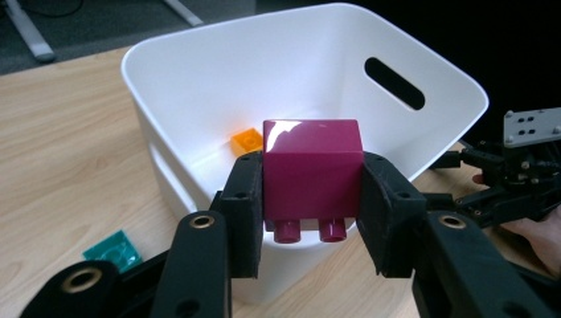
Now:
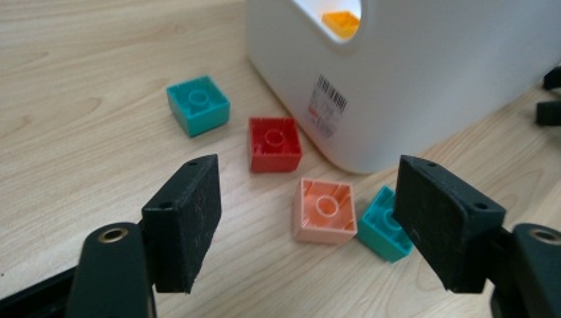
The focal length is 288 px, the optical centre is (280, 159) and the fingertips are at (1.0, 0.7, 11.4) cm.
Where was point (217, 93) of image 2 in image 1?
[130, 246]
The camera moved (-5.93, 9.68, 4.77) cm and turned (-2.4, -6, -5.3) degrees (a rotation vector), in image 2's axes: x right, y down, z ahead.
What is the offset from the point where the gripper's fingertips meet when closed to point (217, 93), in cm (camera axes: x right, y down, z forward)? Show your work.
In image 1: (130, 246)
Lens distortion: small
Without the rotation = (130, 246) rotated by (2.4, 6, 5.3) degrees = (161, 217)
Disparity in y = 217 − 93 = 124 px
Pixels from centre = 217 − 159 = 58 px
Depth = (focal length × move down − pixels from centre × move ahead) ÷ disparity = (288 × 9.68 − 58 × 4.77) ÷ 124 = (2787.84 − 276.66) ÷ 124 = 2511.18 ÷ 124 = 20.3 cm
Right of the camera = (x − centre x) × depth ÷ focal length = (217 − 280) × 20.3 ÷ 288 = -4.4 cm
Down from the camera = (y − centre y) × depth ÷ focal length = (93 − 159) × 20.3 ÷ 288 = -4.7 cm
From the fingertips = (right, down, depth) − fingertips = (-4.4, -4.7, 20.3) − (1.0, 0.7, 11.4) = (-5.4, -5.4, 8.9) cm
Would closing now pinch that exact spot? no
